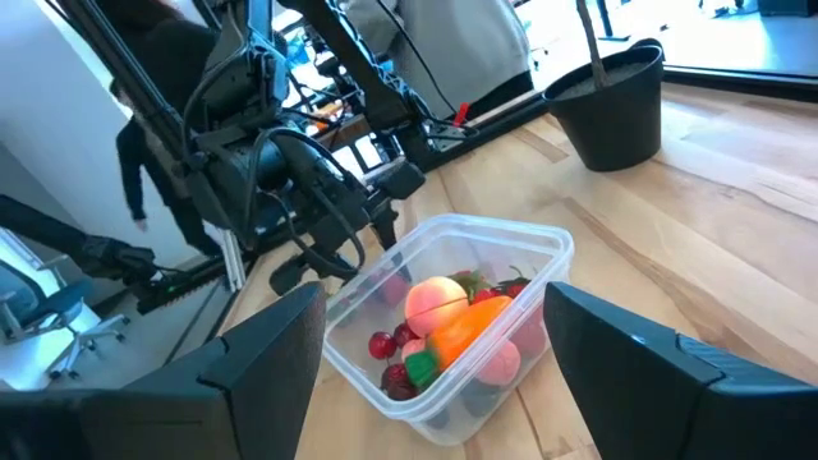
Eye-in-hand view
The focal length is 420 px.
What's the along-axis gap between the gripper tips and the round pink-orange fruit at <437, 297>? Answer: About 185 millimeters
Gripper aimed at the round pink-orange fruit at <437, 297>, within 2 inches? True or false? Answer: False
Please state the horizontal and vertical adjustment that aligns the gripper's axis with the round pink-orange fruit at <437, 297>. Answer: 11 millimeters right / 104 millimeters down
